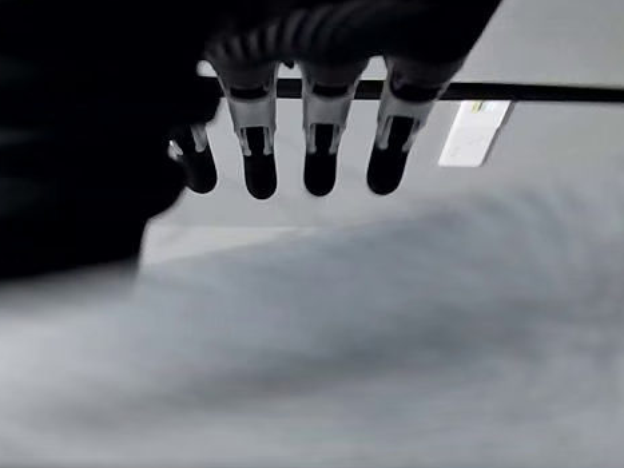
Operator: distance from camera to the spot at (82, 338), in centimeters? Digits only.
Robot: 11.6
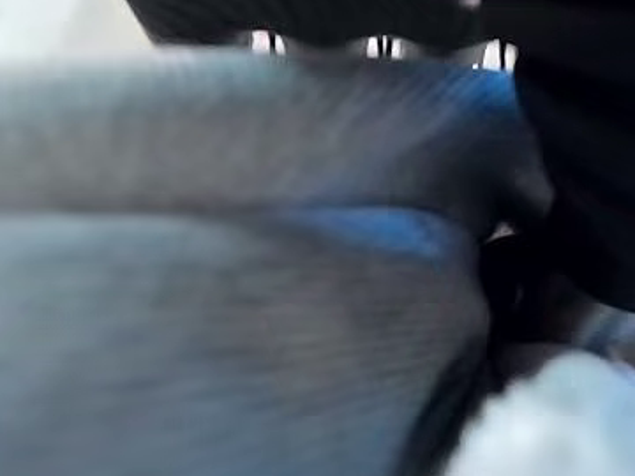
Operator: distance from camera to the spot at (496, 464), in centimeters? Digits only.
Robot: 5.8
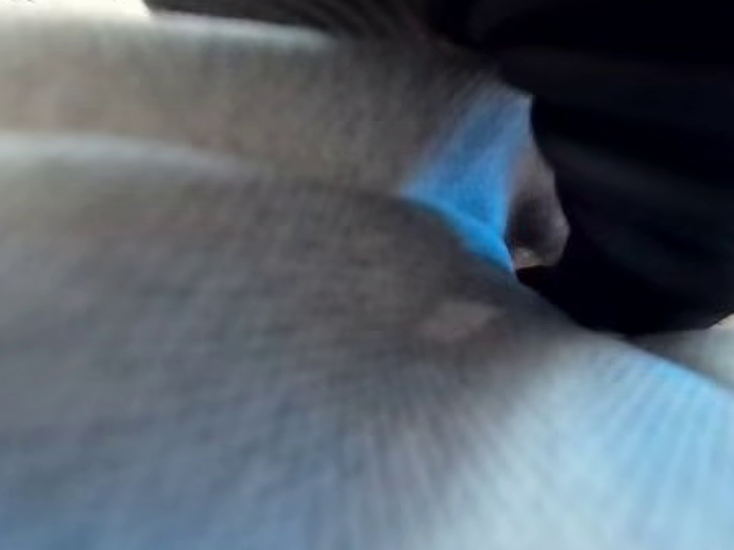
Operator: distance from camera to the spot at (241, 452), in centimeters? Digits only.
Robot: 5.0
